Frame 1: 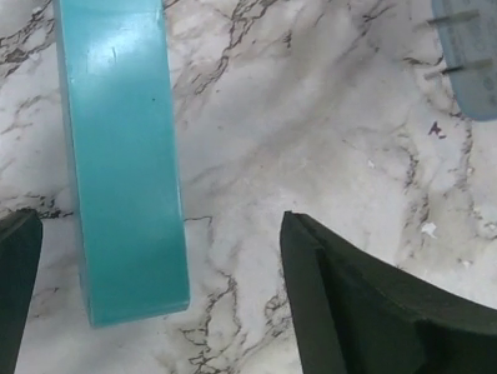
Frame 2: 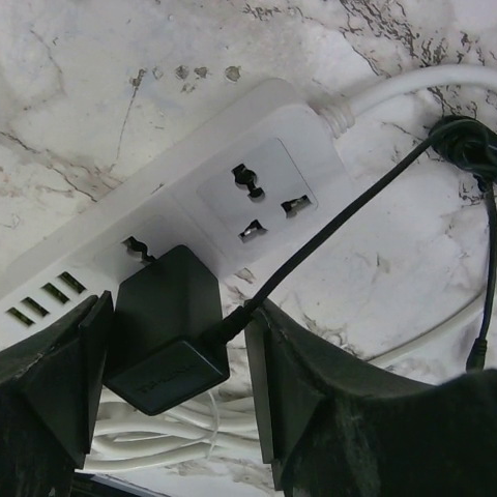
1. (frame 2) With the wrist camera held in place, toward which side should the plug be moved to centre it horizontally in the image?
right
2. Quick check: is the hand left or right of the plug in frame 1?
left
